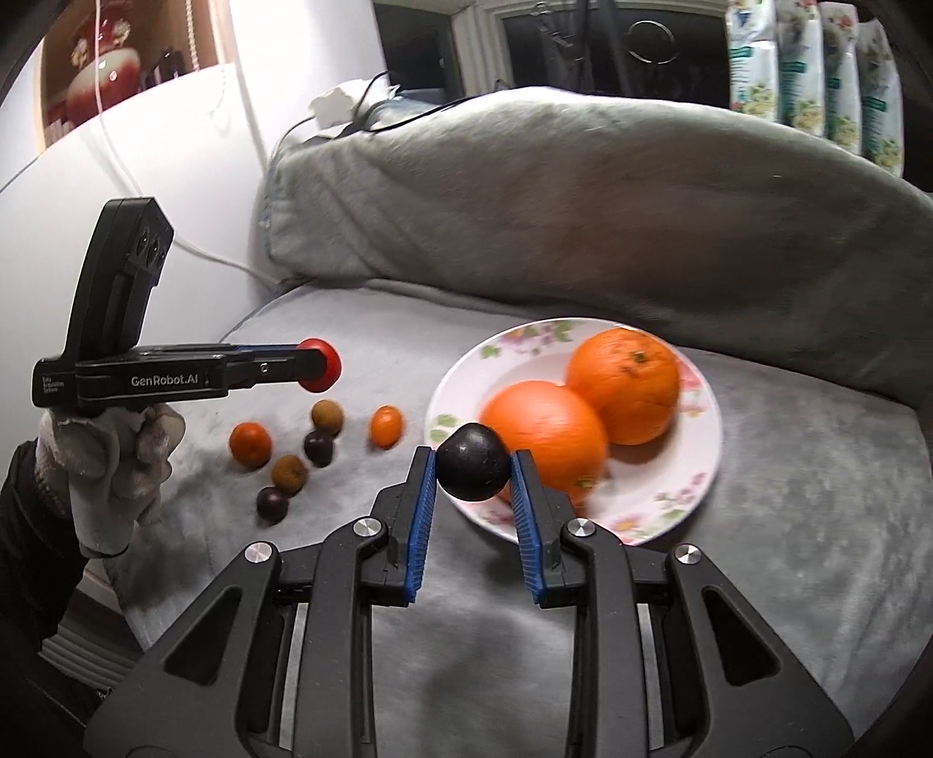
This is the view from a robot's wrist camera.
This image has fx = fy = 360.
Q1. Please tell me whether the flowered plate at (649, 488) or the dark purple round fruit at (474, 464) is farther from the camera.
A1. flowered plate

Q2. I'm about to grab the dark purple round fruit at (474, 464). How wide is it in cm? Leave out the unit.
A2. 2.5

